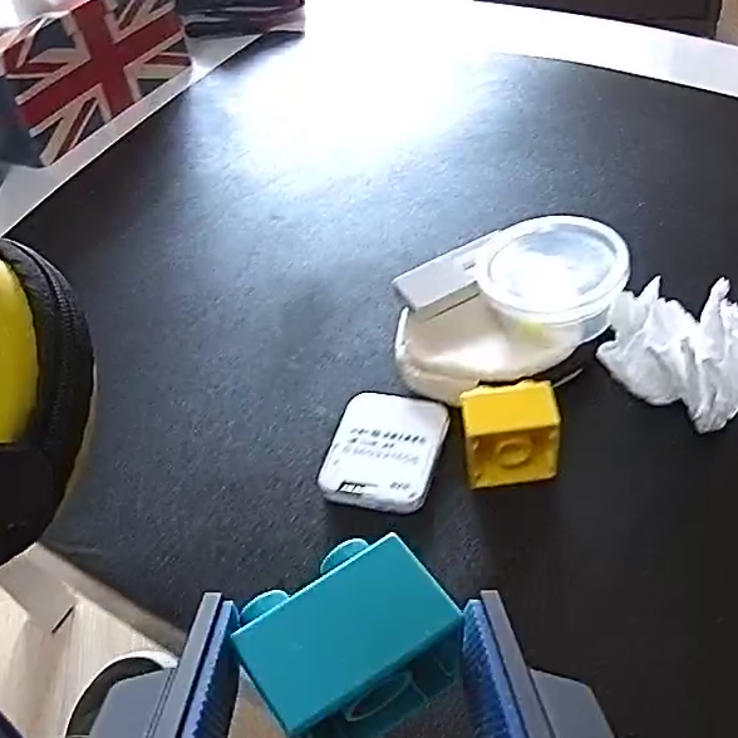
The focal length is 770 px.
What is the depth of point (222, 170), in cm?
44.8
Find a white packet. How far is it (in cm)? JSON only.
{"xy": [384, 452], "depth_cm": 28.1}
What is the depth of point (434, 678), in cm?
12.0
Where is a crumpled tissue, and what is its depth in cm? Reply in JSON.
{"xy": [692, 355], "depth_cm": 24.3}
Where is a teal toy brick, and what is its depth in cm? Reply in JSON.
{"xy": [347, 663], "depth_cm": 10.9}
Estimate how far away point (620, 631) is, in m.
0.230
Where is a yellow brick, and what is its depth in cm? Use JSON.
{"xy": [510, 433], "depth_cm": 25.2}
